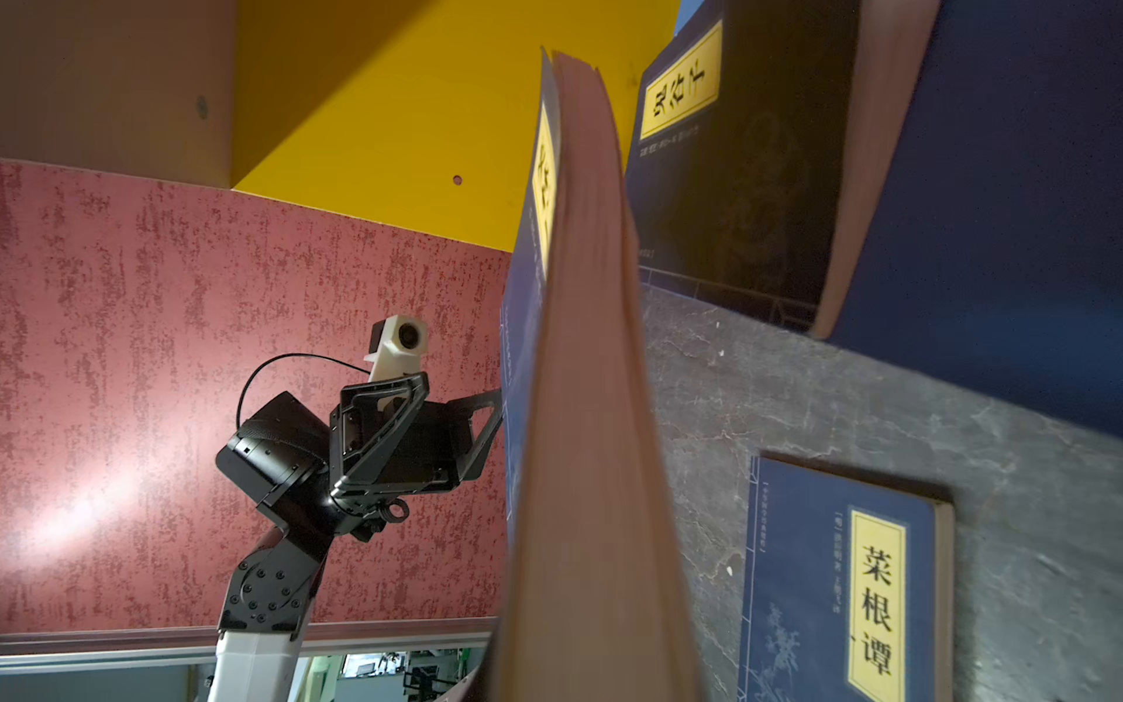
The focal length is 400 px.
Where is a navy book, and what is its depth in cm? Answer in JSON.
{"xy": [848, 551], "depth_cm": 24.1}
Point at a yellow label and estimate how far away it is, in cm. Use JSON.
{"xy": [875, 671], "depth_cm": 21.8}
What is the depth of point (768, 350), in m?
0.336
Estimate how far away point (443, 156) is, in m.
0.259
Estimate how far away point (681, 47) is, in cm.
21.1
